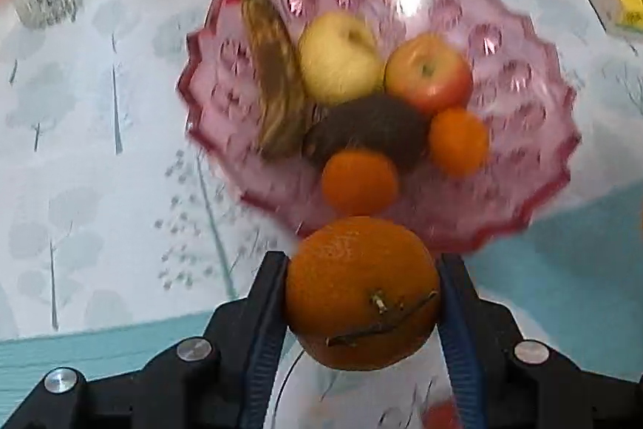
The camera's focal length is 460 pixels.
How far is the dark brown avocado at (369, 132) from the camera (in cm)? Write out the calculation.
True size ≈ 7.7 cm
Edges: (310, 129), (428, 135)
Apparent size = sqrt((428 - 310)^2 + (135 - 129)^2) = 118 px
Distance = focal length * true size / apparent size = 460 * 7.7 / 118 = 30.0 cm
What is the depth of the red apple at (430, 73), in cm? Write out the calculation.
True size ≈ 6.4 cm
Edges: (393, 51), (468, 96)
Apparent size = sqrt((468 - 393)^2 + (96 - 51)^2) = 87 px
Distance = focal length * true size / apparent size = 460 * 6.4 / 87 = 33.8 cm
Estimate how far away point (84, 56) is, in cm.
36.6
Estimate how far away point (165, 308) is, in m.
0.261
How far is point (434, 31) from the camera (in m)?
0.386
